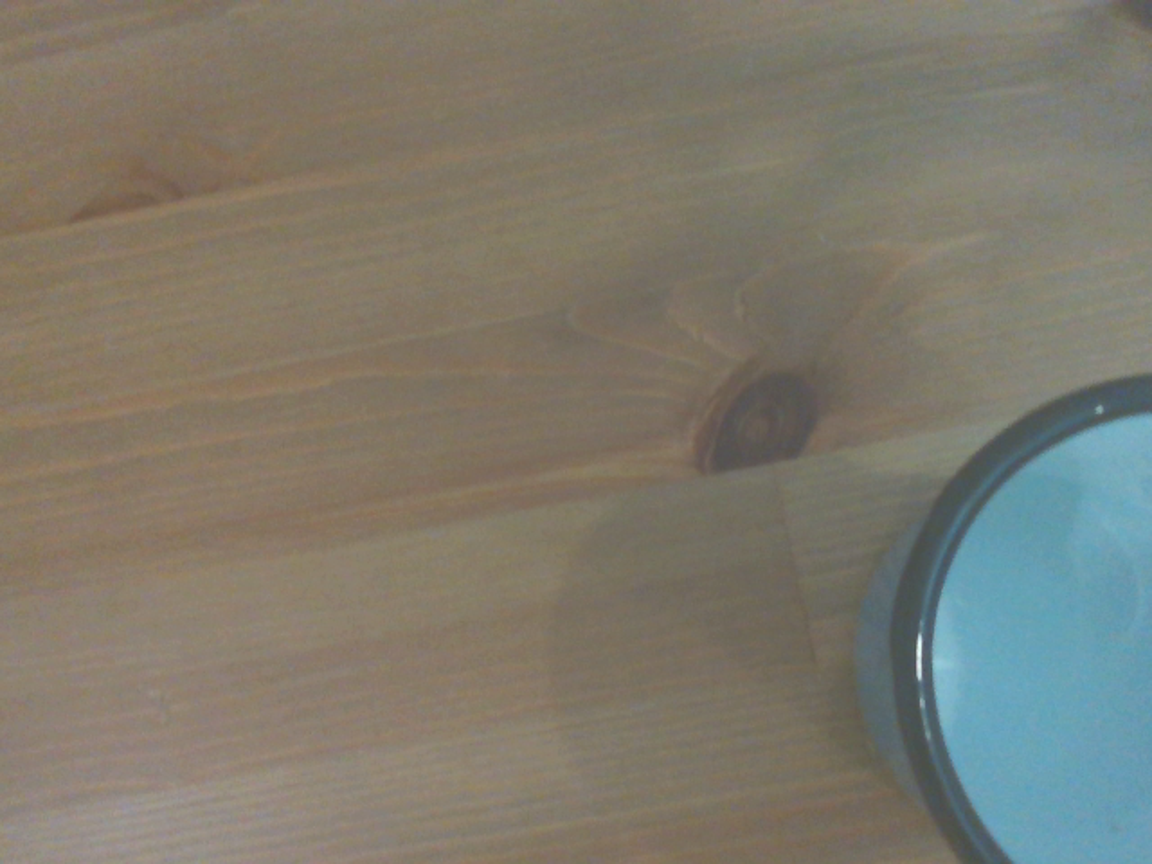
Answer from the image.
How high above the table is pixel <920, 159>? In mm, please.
0 mm
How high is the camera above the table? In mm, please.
255 mm
